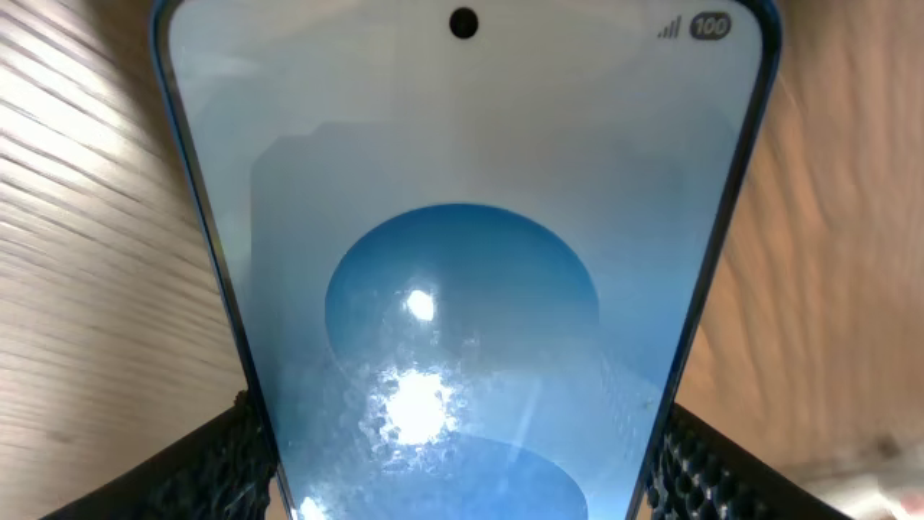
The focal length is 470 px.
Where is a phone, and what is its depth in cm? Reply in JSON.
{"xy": [467, 158], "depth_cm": 5.9}
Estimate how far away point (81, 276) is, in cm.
8.6
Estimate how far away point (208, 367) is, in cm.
11.1
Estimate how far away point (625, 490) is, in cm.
9.0
